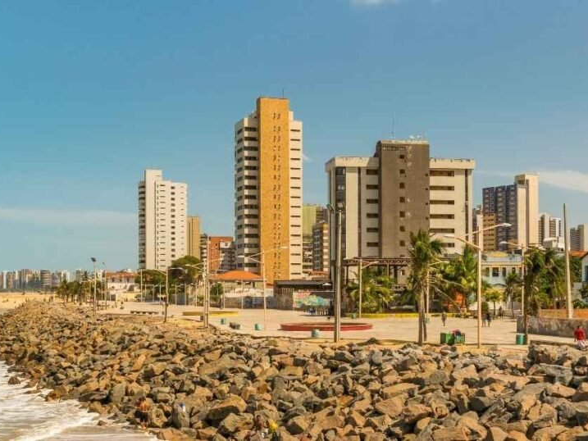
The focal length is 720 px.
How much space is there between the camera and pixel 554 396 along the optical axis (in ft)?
69.6

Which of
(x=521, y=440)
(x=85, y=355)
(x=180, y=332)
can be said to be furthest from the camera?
(x=180, y=332)

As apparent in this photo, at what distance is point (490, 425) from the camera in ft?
64.0

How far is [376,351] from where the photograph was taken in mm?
32210

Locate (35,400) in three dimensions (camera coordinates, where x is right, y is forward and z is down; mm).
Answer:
(-12127, 33366, 8456)

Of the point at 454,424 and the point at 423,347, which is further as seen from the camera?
the point at 423,347

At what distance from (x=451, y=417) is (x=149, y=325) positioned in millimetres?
51207

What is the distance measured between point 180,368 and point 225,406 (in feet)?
39.1

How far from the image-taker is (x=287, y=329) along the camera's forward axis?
5674cm

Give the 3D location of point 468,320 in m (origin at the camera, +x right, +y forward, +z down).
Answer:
(17.40, 72.73, 10.04)

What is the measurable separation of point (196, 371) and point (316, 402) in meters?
10.8

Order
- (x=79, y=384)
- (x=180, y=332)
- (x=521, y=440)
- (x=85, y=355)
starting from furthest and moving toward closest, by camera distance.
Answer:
(x=180, y=332)
(x=85, y=355)
(x=79, y=384)
(x=521, y=440)

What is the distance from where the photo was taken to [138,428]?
26.1 meters

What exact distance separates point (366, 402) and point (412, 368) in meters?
4.56

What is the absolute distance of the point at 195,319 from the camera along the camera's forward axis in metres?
78.7

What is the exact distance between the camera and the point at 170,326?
64.8 meters

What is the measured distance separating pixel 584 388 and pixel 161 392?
16.8 m

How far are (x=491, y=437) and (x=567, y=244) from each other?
127ft

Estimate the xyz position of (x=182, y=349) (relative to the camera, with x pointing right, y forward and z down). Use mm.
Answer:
(-6741, 43287, 7806)

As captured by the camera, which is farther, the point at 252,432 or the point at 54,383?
the point at 54,383

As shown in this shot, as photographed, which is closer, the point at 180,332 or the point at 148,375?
the point at 148,375

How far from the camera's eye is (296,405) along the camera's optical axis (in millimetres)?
25368

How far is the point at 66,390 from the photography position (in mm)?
33981
